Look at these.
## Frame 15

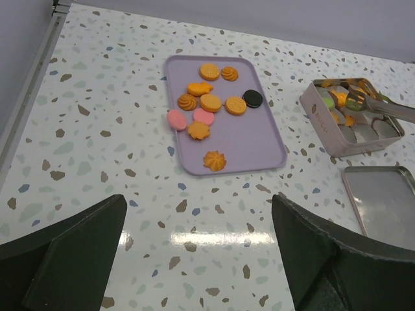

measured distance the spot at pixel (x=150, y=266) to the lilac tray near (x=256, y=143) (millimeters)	307
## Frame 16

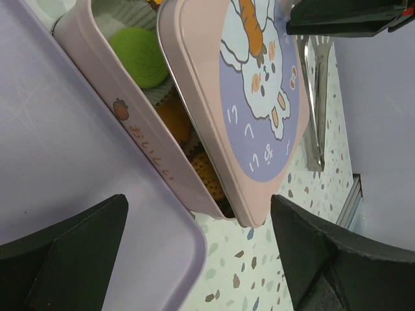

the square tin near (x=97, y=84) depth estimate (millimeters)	159
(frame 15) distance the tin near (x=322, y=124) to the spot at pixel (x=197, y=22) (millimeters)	429
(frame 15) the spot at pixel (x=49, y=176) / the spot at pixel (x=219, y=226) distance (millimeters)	288
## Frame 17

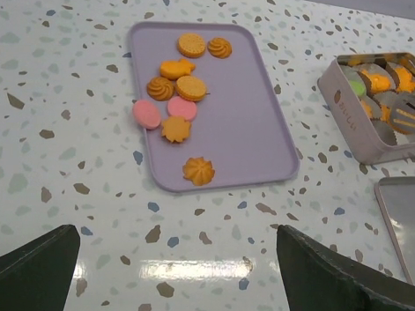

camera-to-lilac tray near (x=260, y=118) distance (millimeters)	546
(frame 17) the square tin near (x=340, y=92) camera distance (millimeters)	574
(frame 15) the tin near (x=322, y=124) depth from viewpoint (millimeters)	562
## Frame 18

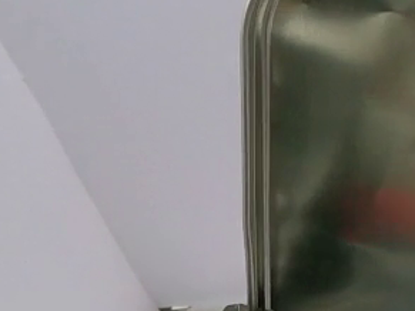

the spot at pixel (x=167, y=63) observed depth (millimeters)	671
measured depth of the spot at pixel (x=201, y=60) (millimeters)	654
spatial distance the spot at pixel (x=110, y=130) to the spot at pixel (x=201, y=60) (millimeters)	165
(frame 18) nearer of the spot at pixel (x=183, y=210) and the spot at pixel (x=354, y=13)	spot at pixel (x=354, y=13)
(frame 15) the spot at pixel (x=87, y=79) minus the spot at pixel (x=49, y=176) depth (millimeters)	109
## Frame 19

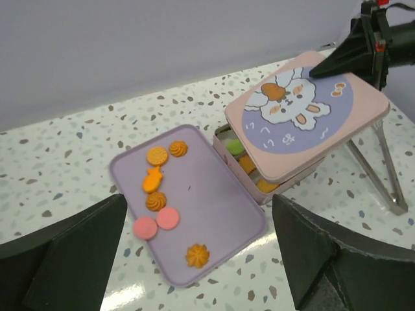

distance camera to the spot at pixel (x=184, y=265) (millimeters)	450
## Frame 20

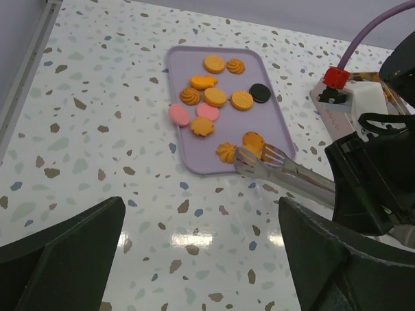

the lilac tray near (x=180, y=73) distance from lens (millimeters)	562
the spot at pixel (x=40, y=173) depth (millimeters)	408
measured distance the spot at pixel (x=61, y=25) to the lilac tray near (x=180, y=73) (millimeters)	264
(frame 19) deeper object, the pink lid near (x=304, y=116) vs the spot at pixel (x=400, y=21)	spot at pixel (x=400, y=21)
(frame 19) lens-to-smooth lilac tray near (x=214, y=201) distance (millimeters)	517
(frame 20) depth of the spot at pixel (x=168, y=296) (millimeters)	363
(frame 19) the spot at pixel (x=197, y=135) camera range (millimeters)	600
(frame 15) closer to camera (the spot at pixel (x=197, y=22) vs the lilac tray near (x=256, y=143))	lilac tray near (x=256, y=143)
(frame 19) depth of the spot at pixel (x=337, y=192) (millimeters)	540
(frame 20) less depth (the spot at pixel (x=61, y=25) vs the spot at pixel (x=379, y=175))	spot at pixel (x=379, y=175)
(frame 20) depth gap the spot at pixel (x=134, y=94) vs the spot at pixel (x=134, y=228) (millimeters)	116
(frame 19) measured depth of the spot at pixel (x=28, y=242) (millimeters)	79
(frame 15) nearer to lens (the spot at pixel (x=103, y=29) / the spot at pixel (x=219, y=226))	spot at pixel (x=219, y=226)
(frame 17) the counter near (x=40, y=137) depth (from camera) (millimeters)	441
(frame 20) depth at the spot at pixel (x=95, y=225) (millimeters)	112
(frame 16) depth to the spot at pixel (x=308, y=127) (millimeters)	429
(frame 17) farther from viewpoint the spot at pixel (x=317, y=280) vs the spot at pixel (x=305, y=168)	spot at pixel (x=305, y=168)
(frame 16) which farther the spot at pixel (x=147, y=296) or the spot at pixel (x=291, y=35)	spot at pixel (x=291, y=35)
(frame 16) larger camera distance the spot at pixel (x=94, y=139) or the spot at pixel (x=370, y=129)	spot at pixel (x=370, y=129)
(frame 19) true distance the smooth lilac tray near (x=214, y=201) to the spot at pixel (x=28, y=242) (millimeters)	447
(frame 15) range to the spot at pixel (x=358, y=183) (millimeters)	537
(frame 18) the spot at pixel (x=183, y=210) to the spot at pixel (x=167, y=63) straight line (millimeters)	205
